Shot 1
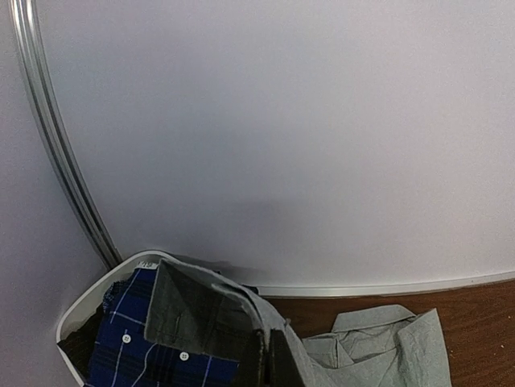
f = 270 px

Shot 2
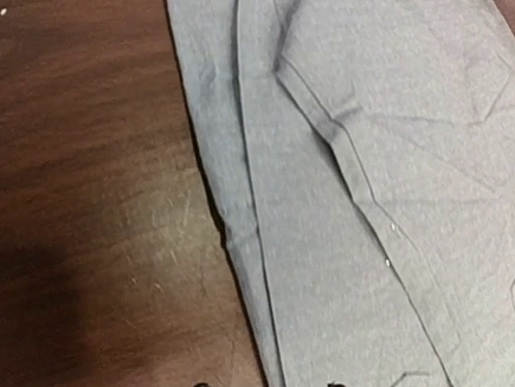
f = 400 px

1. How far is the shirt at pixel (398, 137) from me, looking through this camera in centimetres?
17.9 cm
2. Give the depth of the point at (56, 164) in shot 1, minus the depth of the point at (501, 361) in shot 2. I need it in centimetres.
16.6 cm
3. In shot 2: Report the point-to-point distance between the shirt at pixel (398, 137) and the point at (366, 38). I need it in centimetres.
5.4 cm
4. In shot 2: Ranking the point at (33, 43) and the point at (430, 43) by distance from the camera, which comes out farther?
the point at (430, 43)
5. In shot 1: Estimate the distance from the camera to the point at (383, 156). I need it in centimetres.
35.3 cm
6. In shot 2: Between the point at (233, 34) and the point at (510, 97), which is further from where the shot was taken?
the point at (510, 97)
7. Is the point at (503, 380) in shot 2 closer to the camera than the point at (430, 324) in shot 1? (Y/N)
Y
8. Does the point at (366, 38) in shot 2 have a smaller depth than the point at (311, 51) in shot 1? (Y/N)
Y
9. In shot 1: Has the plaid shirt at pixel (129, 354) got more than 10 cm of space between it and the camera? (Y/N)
Y
